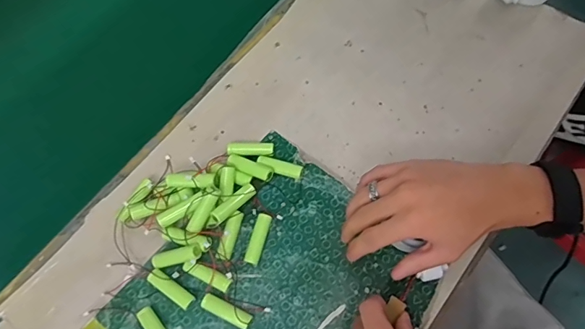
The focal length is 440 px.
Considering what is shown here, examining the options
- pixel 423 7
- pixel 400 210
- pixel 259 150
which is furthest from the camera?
pixel 423 7

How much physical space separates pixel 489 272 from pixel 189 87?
54.1cm

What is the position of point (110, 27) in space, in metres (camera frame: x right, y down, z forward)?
(-0.280, -0.213, 0.691)

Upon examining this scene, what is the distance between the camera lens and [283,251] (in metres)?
0.43

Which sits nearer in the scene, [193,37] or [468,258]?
[468,258]

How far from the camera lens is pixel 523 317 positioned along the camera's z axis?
54.2 cm

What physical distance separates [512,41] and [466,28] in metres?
0.06

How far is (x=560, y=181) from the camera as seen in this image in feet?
1.10

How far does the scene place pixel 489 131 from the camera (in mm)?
458

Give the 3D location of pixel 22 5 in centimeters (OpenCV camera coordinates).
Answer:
(-38.3, -22.7, 64.1)

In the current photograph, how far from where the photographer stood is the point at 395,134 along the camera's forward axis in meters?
0.47

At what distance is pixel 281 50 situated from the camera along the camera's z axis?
51.4cm

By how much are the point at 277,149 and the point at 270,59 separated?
0.11 metres

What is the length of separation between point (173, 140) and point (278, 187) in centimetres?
13.0

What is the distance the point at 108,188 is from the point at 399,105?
1.075 ft

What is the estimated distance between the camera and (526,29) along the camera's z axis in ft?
1.62

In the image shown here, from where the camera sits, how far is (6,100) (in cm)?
61.9

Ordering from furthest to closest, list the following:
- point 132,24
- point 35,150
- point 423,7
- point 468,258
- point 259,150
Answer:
point 132,24, point 35,150, point 423,7, point 259,150, point 468,258

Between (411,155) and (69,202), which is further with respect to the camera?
(69,202)

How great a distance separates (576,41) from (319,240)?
376 mm

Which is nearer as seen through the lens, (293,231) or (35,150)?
(293,231)

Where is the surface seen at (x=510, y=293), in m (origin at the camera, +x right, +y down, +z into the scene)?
(0.290, 0.171, 0.568)

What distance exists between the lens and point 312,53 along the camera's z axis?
51.1cm
